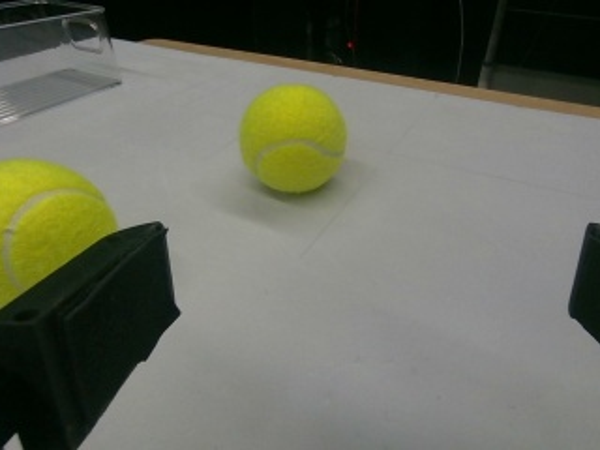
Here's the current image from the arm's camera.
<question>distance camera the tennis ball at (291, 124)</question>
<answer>The distance between the camera and the tennis ball at (291, 124) comes out to 22.4 cm.</answer>
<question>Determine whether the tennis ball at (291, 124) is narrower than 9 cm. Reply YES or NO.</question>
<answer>YES.</answer>
